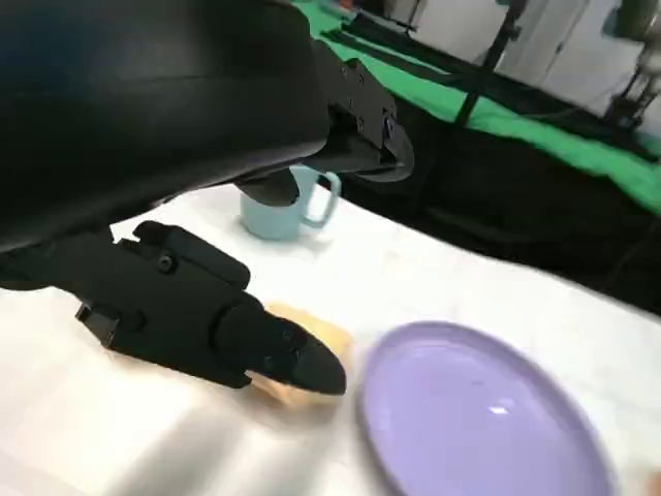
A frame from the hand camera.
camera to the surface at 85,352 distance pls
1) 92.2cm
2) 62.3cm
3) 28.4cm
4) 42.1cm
3
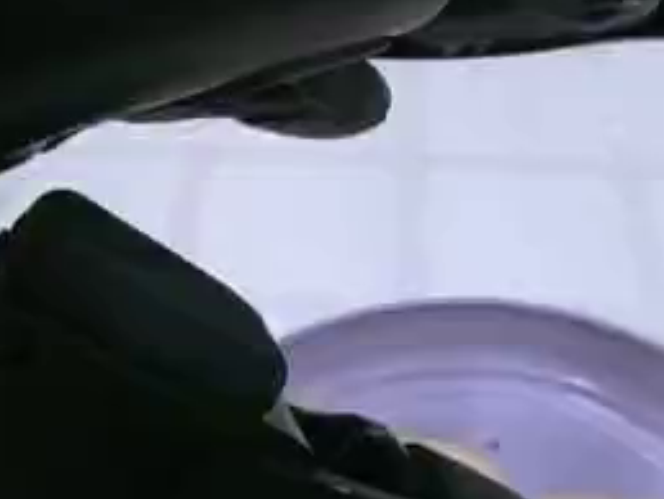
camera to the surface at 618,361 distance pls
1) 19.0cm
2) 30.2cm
2
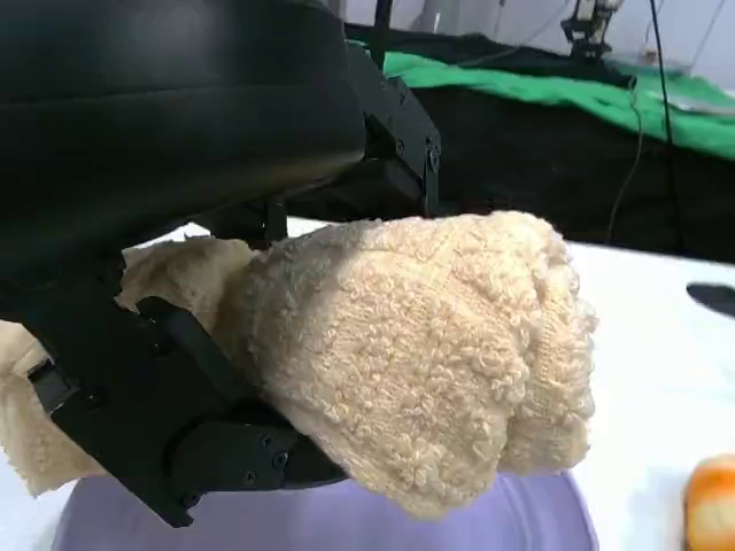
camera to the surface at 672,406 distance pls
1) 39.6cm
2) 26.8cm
2
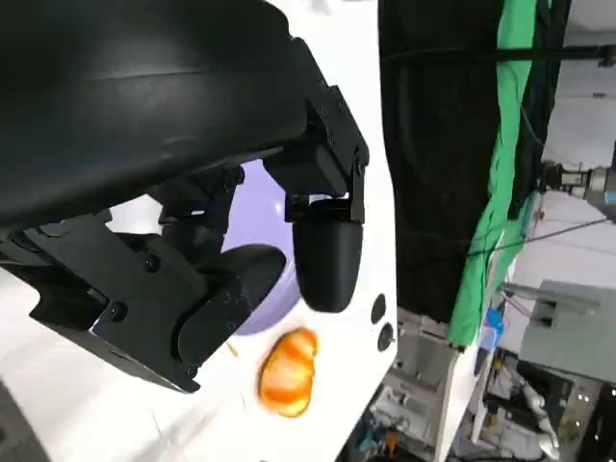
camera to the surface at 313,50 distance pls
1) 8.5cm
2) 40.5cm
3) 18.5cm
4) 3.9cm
2
